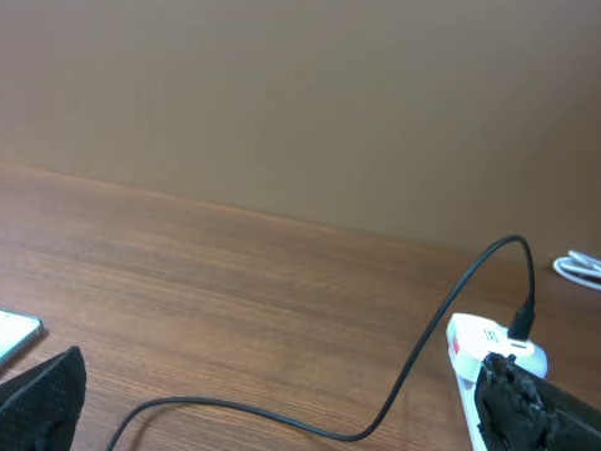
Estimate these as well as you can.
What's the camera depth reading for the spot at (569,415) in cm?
6.8cm
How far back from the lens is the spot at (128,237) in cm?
50.5cm
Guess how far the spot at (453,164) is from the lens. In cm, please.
57.3cm
